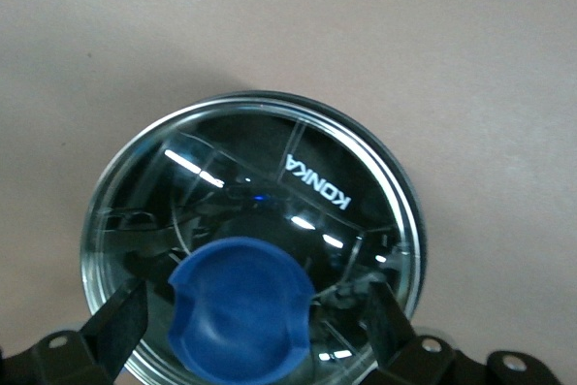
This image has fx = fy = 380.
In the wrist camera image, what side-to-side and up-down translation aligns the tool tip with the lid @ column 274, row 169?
right: 0.3 in, up: 2.1 in
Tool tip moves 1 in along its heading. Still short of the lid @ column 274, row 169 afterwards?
yes
